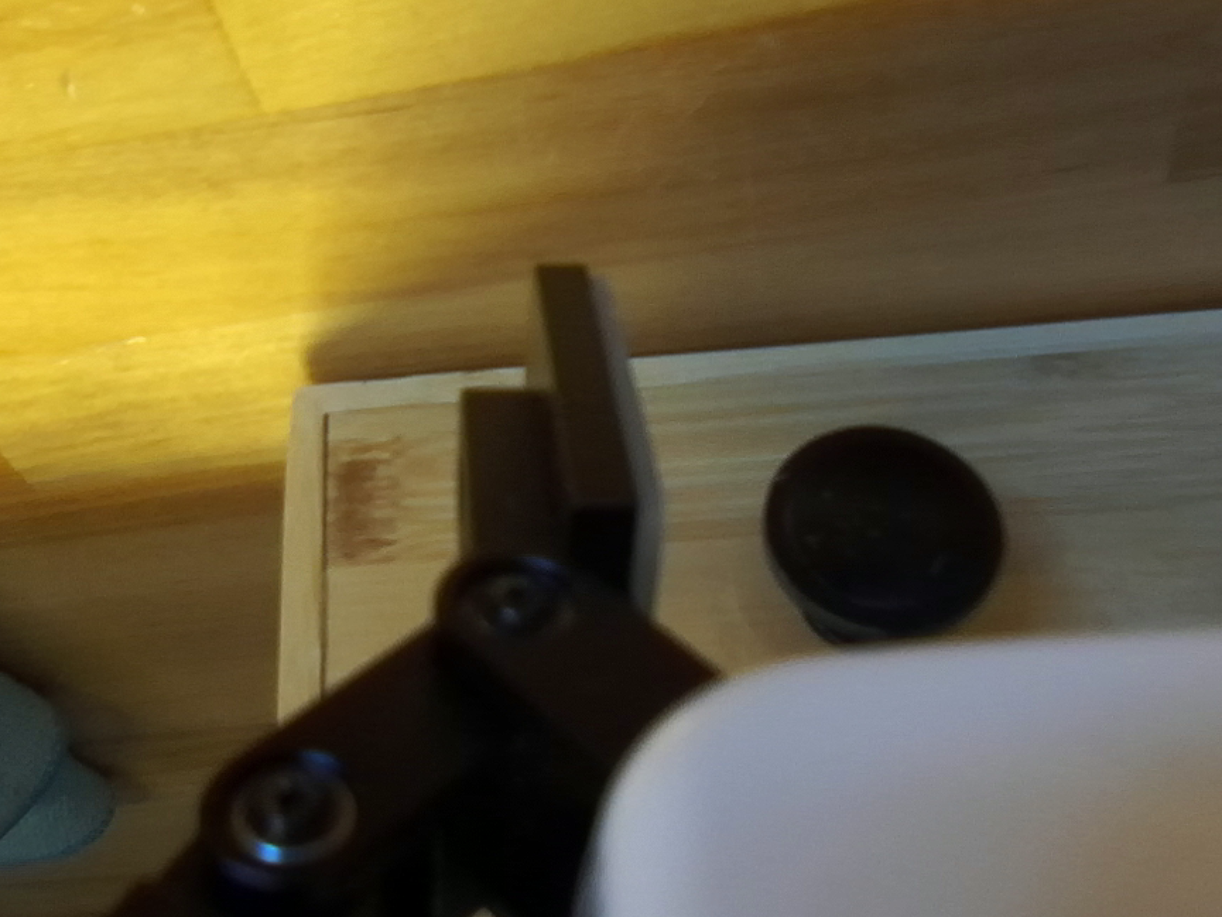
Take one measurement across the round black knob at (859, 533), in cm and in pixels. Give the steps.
Physical size ~ 3.0 cm
Opposite edges: (765, 540), (1001, 524)
Apparent size = sqrt((1001 - 765)**2 + (540 - 524)**2) = 237 px
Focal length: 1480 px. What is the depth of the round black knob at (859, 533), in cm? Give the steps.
Distance from the camera = focal length * physical size / apparent size = 1480 * 3.0 / 237 = 18.7 cm
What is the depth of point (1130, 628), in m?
0.205
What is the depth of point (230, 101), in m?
0.195
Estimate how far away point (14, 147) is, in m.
0.202
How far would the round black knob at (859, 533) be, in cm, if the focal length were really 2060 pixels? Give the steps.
Distance from the camera = focal length * physical size / apparent size = 2060 * 3.0 / 237 = 26.1 cm
